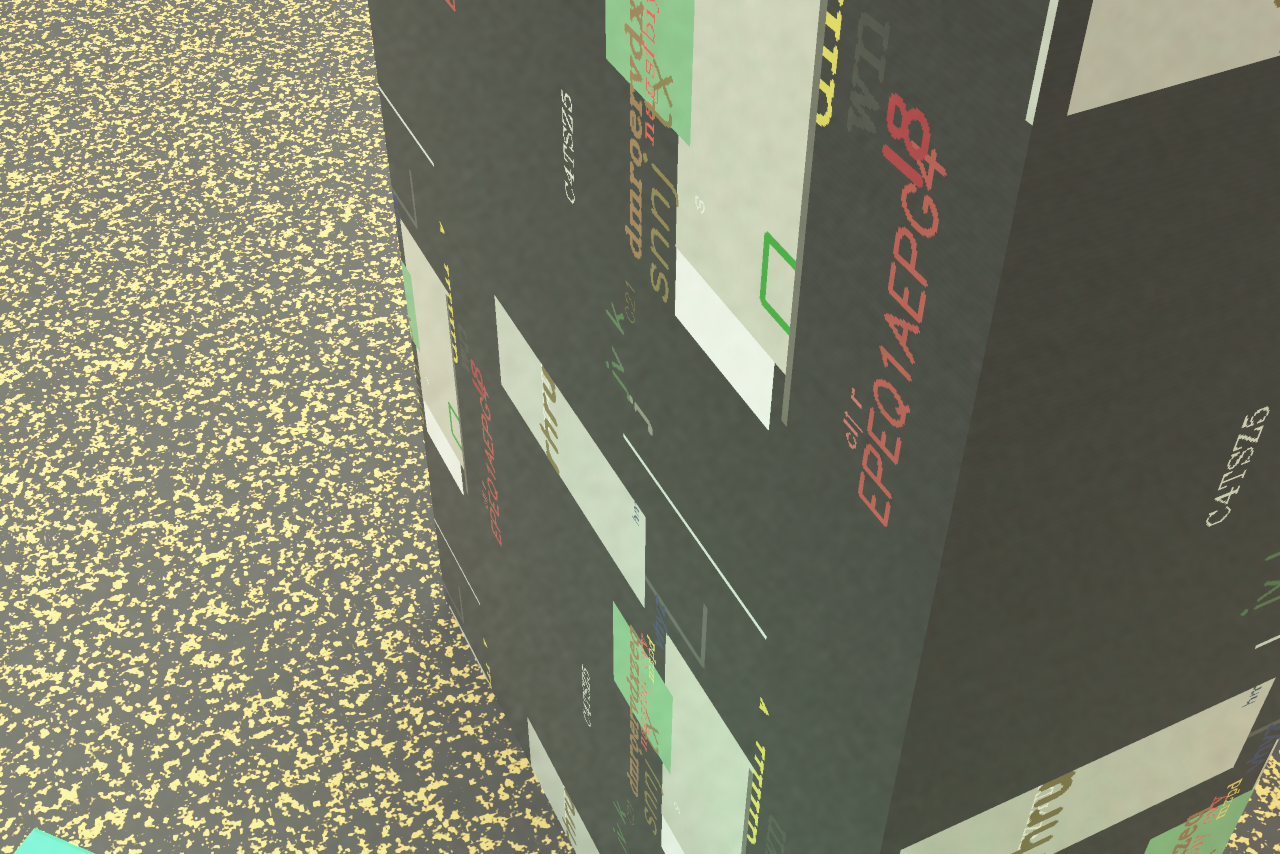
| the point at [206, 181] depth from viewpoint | 0.45 m |
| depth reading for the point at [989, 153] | 0.10 m |
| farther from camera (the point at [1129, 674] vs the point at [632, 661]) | the point at [632, 661] |
